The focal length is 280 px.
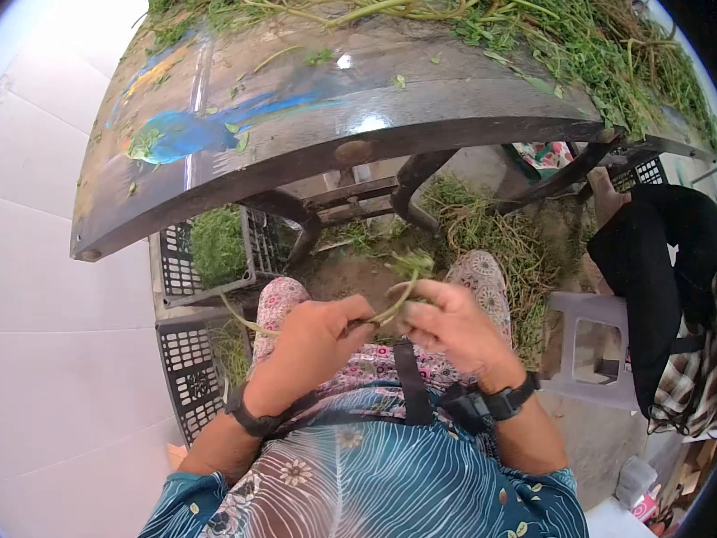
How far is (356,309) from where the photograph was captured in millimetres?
245

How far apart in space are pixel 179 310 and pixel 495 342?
47.05 inches

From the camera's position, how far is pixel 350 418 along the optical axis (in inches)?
10.64

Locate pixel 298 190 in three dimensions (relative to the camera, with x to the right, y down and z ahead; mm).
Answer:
(-220, -292, 992)

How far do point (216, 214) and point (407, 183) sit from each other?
685 millimetres

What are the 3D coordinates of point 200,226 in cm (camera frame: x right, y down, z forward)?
(-55.7, -15.6, 86.5)

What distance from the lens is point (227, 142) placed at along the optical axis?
0.194 meters

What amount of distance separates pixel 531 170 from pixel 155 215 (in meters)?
1.313

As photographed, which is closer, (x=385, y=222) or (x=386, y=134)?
(x=386, y=134)

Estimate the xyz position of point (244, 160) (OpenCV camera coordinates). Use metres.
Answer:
(-0.086, -0.084, 0.190)

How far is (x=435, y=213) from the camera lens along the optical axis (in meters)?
0.942

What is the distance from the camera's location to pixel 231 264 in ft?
2.619

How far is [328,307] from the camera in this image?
0.777 ft

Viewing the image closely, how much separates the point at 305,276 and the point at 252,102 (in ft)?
2.505

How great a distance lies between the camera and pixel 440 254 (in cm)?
91.2

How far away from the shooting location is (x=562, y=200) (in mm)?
871

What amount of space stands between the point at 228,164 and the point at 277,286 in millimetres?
374

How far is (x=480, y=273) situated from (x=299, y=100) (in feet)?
1.255

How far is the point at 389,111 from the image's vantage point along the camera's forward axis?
0.186 meters
